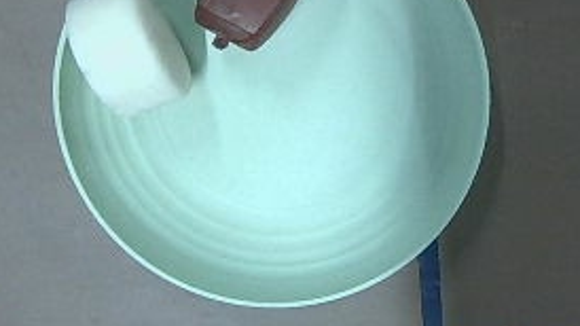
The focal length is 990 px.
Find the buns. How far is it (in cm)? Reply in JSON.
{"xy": [130, 47], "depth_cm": 41.6}
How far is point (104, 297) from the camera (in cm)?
49.8
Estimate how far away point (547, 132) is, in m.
0.477
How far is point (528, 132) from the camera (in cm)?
47.7
